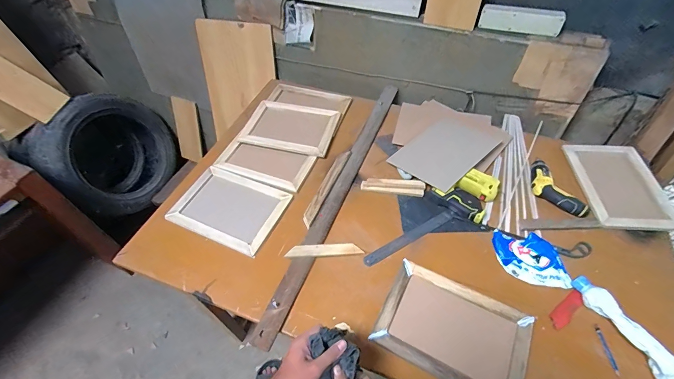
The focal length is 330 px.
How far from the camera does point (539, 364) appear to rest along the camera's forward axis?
658mm

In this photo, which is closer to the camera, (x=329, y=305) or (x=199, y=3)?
(x=329, y=305)

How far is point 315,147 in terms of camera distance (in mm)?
1018

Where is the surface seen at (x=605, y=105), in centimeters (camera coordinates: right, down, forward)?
(87.5, -27.5, 106.4)

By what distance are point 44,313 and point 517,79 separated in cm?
217.5

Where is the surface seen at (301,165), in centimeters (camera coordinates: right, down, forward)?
(-11.0, -7.4, 99.9)

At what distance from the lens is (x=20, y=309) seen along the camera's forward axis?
4.813 ft

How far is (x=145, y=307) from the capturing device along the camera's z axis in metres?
1.51

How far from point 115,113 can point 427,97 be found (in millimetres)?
1461

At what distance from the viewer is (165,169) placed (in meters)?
1.97

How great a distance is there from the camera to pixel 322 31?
1198mm

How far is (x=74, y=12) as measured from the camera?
5.391 ft

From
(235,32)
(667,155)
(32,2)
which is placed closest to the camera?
(667,155)

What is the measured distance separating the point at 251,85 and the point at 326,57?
351 mm

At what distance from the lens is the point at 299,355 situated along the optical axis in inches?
21.13

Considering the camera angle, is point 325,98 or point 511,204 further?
point 325,98

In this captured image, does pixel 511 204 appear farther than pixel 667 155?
No

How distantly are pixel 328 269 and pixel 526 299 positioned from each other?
456 millimetres

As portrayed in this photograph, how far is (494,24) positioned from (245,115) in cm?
86.3

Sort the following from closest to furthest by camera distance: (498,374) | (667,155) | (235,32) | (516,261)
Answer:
(498,374), (516,261), (667,155), (235,32)

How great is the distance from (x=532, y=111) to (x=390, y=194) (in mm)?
588

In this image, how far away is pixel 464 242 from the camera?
82.4 cm

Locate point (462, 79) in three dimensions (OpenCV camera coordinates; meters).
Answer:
(0.424, -0.370, 1.100)
